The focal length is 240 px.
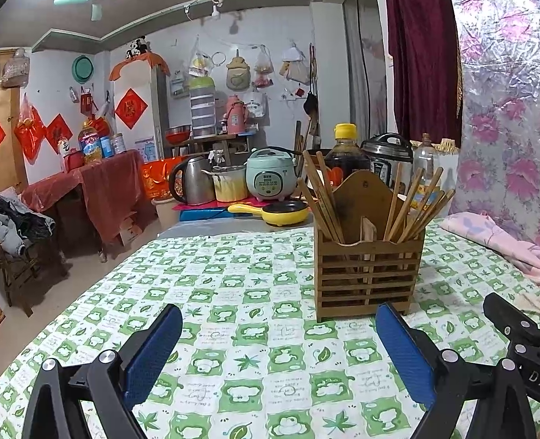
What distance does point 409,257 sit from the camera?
10.82 inches

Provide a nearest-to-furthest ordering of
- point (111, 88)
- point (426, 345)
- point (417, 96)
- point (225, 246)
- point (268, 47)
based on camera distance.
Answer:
point (426, 345)
point (225, 246)
point (417, 96)
point (268, 47)
point (111, 88)

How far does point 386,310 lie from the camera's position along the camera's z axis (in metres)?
0.099

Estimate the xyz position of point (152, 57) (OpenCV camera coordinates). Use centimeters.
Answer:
(-119.2, -165.4, 182.3)

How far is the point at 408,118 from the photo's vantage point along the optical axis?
0.934 m

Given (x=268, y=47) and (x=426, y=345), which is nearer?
(x=426, y=345)

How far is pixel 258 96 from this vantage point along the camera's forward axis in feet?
7.191

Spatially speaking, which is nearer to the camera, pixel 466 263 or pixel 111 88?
pixel 466 263

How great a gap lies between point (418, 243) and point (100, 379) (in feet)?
1.074

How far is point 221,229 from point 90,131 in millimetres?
1524

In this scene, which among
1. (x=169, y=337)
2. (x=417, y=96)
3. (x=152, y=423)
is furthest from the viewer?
(x=417, y=96)

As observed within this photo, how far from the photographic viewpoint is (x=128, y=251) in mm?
1730

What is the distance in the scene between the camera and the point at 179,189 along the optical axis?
109.4cm

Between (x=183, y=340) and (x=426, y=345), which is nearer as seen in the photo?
(x=426, y=345)

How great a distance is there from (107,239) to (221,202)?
1.136 meters

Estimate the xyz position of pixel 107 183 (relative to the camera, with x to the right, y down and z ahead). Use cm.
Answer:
(-121.3, -29.3, 150.0)

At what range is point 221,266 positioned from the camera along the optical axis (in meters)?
0.482

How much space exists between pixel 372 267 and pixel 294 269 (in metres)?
0.197

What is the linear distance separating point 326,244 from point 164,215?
194.3 centimetres

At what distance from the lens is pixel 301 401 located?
18.6cm

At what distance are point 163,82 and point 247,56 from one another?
3.054 feet

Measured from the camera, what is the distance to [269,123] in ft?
7.709

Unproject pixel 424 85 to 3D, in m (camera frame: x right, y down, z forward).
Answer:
(0.648, -0.594, 0.763)
